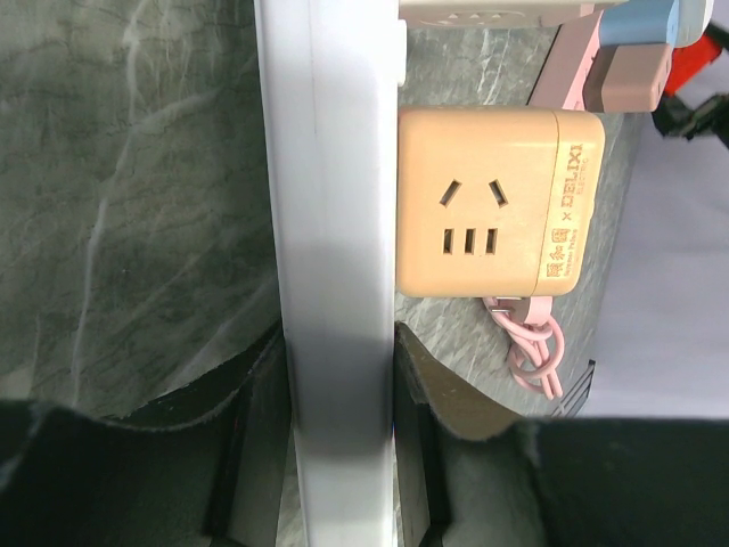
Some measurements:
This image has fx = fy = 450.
- is the tan cube adapter at column 484, row 199 closer than 0.29 meters to the camera
Yes or no?
- yes
- is the point at column 283, row 214 closer than 0.043 meters to the camera
Yes or no?
- no
- is the point at column 395, row 368 closer than 0.06 meters to the camera
Yes or no?
- no
